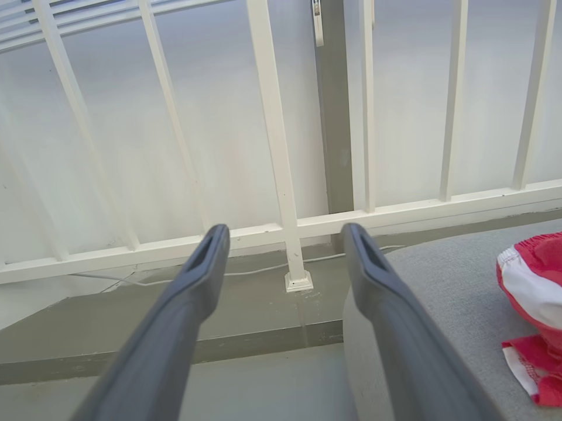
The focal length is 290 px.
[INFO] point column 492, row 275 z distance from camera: 0.321 metres.
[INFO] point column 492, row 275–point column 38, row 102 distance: 1.057 metres.
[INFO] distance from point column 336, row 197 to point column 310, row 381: 0.512 metres.
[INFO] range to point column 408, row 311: 0.074 metres.
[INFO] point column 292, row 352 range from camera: 0.675 metres.
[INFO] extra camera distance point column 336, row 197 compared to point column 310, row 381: 0.296 metres.
